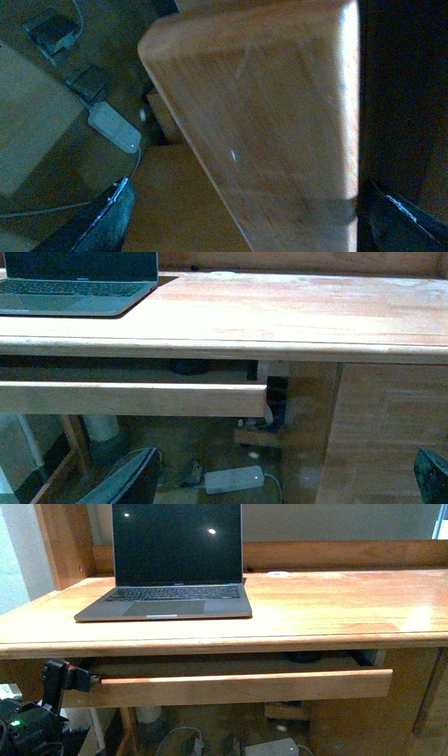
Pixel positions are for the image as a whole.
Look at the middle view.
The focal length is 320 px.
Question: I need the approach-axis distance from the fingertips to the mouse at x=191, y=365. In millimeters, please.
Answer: 277

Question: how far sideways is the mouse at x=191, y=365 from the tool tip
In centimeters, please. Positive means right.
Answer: -8.7

